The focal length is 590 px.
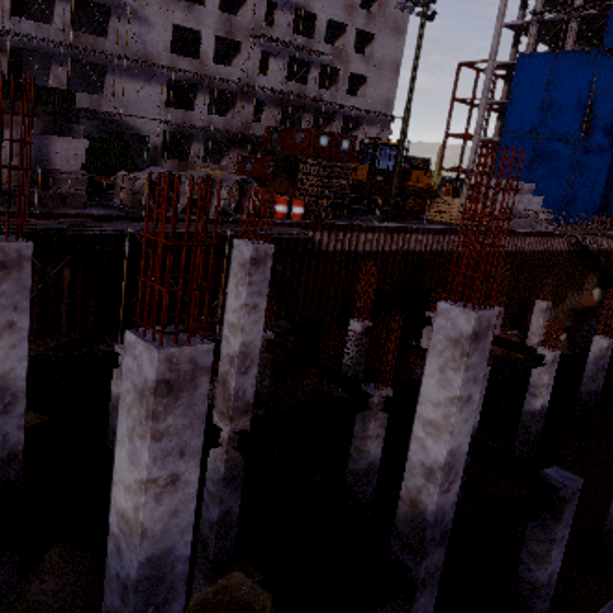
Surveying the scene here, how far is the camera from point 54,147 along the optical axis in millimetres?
20610

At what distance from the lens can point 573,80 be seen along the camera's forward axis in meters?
59.0

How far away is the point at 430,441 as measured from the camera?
30.1 feet

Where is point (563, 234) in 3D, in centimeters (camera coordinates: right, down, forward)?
(1746, -513, 4326)

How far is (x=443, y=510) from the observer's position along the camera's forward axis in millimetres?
9415

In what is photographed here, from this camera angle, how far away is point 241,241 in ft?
39.7

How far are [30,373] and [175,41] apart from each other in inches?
1817

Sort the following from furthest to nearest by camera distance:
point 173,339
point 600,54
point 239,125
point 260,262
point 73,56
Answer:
point 600,54 → point 239,125 → point 73,56 → point 260,262 → point 173,339

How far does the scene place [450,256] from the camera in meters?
34.5

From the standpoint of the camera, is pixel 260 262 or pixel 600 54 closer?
pixel 260 262

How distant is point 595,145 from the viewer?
2267 inches

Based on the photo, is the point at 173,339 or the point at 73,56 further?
the point at 73,56

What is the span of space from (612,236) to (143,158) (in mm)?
37386

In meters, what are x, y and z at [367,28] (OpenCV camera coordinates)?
(5.58, -27.16, 57.67)

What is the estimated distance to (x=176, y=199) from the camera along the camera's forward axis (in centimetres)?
531

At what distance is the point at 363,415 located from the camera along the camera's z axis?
54.9 feet

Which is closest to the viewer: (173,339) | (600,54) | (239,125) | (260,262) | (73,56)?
(173,339)

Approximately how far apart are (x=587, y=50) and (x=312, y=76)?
85.3 feet

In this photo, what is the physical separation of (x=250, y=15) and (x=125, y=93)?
529 inches

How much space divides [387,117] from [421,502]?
193 ft

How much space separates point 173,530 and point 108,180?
3509 cm

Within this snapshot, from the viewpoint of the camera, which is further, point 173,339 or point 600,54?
point 600,54

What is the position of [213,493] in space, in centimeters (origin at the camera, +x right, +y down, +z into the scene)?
(-217, 419, 1337)
